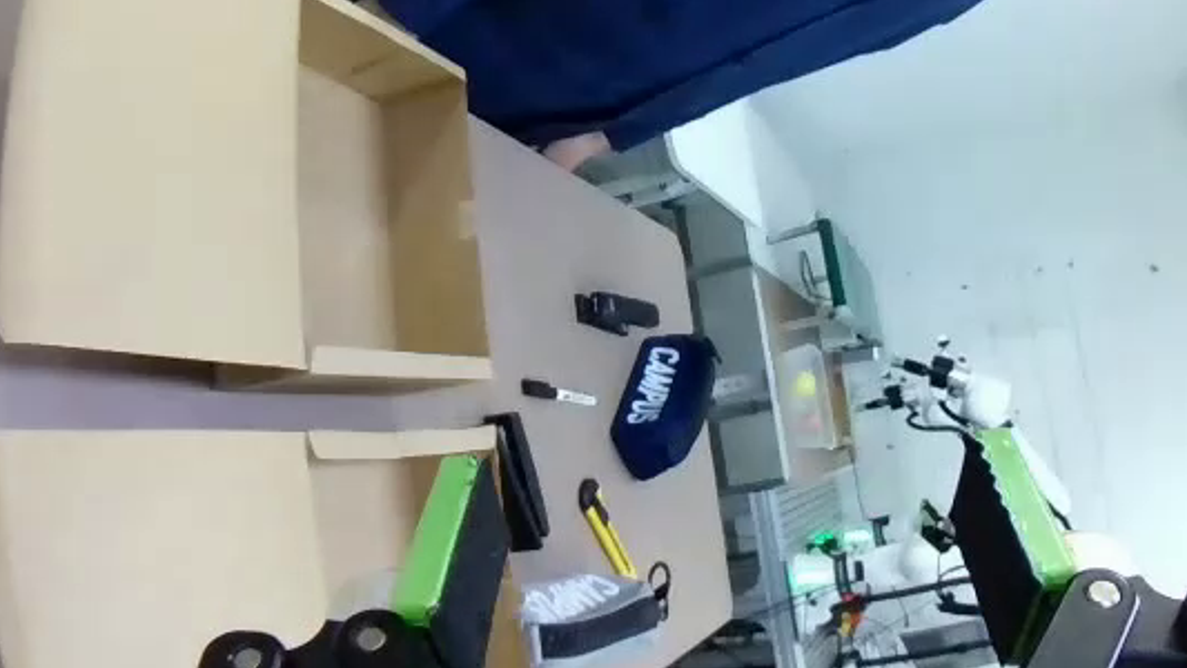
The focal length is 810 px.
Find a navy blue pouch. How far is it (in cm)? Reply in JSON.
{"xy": [658, 421], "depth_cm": 93.7}
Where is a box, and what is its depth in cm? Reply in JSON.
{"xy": [237, 177], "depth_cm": 37.0}
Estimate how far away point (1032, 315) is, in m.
3.326
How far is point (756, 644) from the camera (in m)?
2.128
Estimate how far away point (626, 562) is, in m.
0.837
